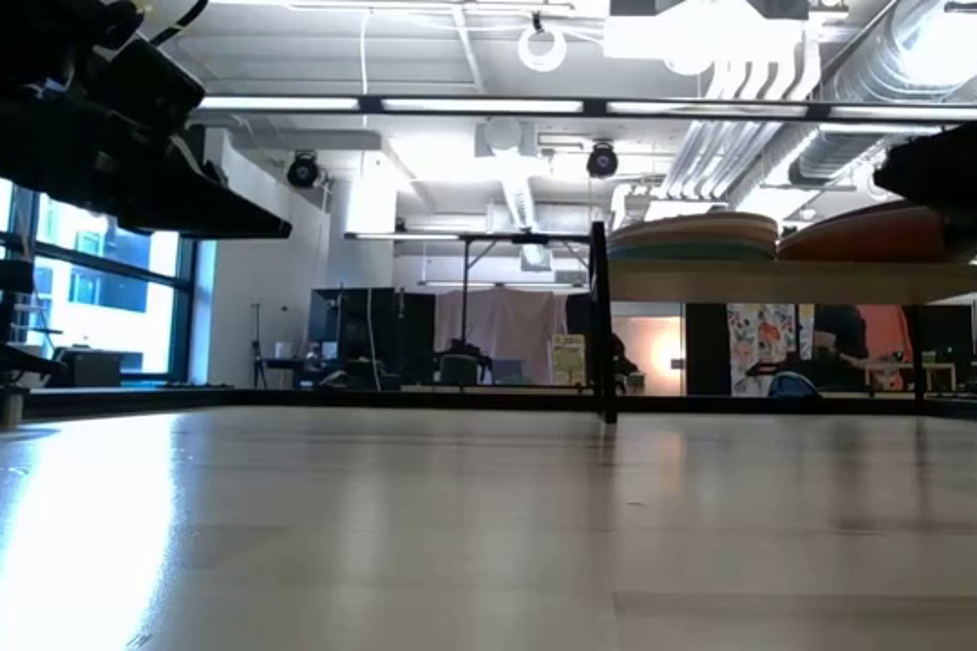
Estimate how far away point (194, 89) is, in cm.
41.2
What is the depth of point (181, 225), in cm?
37.5
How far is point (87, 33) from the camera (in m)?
0.40
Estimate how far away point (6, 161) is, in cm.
36.2
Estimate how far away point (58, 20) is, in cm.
37.3
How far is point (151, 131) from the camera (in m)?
0.40
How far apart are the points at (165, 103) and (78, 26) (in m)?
0.07
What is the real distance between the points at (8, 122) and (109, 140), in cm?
5.2
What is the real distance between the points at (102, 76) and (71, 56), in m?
0.05
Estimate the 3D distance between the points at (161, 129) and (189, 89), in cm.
3.5
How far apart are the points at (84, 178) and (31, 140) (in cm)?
9.2
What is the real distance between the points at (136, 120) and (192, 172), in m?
0.04
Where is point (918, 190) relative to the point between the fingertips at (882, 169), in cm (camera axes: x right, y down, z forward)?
2.8, 1.5, 0.4
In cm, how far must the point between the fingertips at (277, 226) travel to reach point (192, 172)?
6.0
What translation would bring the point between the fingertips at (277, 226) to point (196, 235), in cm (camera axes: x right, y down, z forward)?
-6.3, 0.5, 0.9
